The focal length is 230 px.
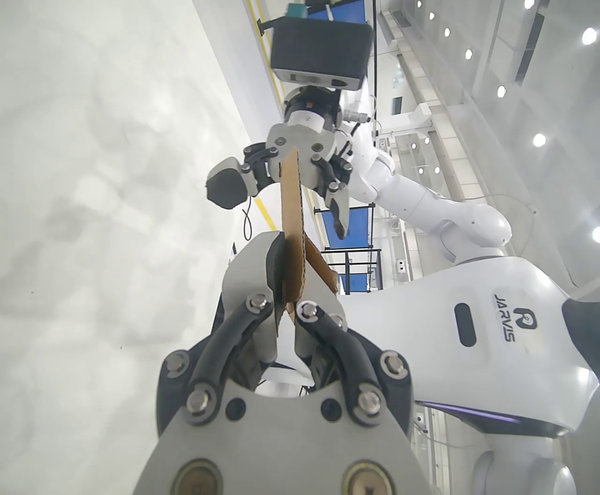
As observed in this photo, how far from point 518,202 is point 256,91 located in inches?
168.88

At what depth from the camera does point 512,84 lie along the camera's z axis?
3.152 m

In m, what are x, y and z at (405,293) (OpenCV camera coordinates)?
(0.238, 0.085, 0.446)

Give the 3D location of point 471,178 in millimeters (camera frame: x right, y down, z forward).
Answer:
(3657, -1453, 4270)

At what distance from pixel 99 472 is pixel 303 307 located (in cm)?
32.4

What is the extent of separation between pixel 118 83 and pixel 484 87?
228.86 inches

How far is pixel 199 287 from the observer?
16.10 inches

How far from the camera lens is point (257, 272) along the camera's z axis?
0.104 meters

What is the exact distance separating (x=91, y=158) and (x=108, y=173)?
2.3 centimetres

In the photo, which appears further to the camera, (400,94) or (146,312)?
(400,94)

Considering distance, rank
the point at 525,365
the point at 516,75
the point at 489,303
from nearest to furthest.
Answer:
the point at 525,365 → the point at 489,303 → the point at 516,75

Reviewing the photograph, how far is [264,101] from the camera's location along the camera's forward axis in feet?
7.668

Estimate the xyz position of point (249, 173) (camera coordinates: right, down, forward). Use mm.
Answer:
(-38, -78, 224)

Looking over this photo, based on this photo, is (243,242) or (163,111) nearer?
(163,111)

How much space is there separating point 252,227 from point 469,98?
518.9cm

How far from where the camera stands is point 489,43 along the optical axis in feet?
11.021

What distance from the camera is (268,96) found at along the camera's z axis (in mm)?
2476

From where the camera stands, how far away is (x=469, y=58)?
386.0 centimetres

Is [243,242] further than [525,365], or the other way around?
[243,242]

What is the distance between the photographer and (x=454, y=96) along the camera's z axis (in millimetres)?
4457

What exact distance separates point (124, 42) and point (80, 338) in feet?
1.197

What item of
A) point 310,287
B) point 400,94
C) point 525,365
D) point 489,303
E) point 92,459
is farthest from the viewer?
point 400,94

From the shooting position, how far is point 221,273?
1.575 ft
